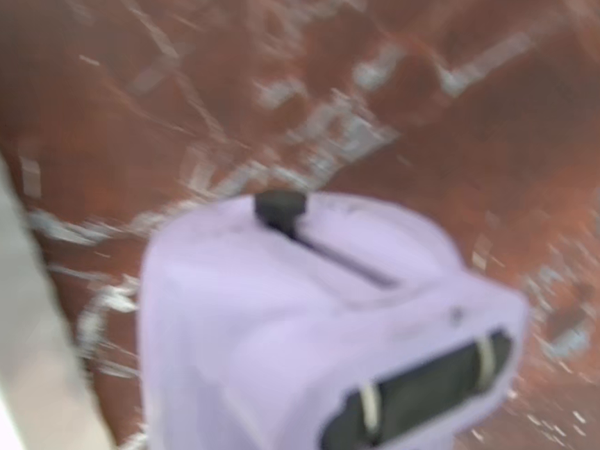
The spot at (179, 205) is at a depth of 18.8 cm.
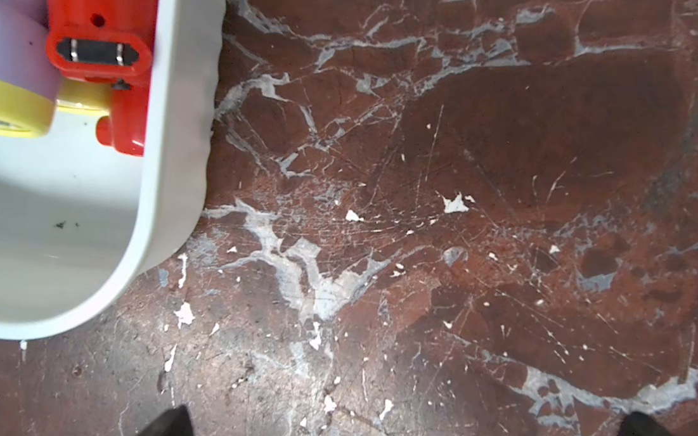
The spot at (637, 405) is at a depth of 20.0 cm.
